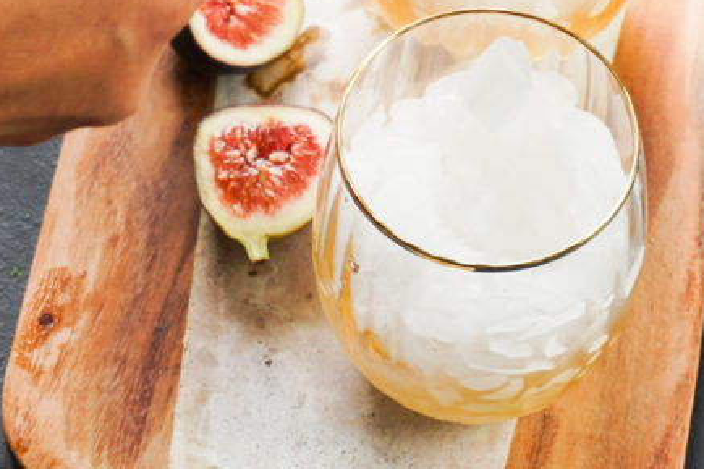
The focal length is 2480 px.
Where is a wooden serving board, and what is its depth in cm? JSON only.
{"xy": [682, 109], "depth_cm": 74.5}
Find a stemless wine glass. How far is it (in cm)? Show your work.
Location: (478, 212)
Edge pixels: (455, 418), (505, 13)
Apparent size = √((505 - 455)² + (418 - 13)²) = 408 px
Actual size ≈ 10.5 cm
Distance = focal length × actual size / apparent size = 2480 × 10.5 / 408 = 63.8 cm
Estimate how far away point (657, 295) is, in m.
0.71
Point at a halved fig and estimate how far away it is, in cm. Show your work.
Location: (261, 170)
Edge pixels: (243, 248), (277, 105)
Apparent size = √((277 - 243)² + (248 - 105)²) = 147 px
Actual size ≈ 4.2 cm
Distance = focal length × actual size / apparent size = 2480 × 4.2 / 147 = 70.9 cm
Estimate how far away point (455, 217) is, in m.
0.64
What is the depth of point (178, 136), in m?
0.73
